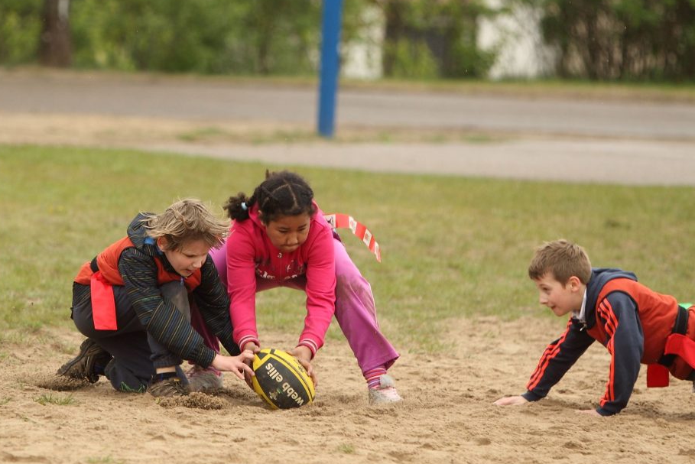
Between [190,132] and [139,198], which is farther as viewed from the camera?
[190,132]

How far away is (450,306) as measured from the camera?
1449 cm

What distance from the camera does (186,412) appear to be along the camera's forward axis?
9159 mm

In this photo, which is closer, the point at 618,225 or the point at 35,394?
the point at 35,394

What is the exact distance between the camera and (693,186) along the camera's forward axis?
2273 centimetres

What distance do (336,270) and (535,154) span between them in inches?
706

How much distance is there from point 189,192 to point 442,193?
2.91 metres

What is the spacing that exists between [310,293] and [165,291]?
759 millimetres

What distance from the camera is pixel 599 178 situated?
24151 millimetres

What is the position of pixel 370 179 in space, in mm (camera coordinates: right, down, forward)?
(256, -588, 23202)

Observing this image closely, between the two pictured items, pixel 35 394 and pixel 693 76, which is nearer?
pixel 35 394

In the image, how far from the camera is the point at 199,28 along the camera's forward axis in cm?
5597

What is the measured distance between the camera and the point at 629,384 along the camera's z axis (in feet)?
31.4

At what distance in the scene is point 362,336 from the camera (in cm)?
1034

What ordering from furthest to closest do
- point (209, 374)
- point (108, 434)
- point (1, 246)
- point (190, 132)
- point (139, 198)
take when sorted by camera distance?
point (190, 132) → point (139, 198) → point (1, 246) → point (209, 374) → point (108, 434)

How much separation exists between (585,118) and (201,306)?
27.5 metres

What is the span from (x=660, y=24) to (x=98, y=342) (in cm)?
4172

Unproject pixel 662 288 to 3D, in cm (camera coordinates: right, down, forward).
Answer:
(230, 41, 1516)

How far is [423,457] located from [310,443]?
488 mm

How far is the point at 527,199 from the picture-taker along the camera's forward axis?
21.4 meters

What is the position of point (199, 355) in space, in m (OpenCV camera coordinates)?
(-0.70, 0.58, 9.76)

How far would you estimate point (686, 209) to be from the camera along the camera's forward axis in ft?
66.9

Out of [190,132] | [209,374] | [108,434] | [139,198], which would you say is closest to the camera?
[108,434]
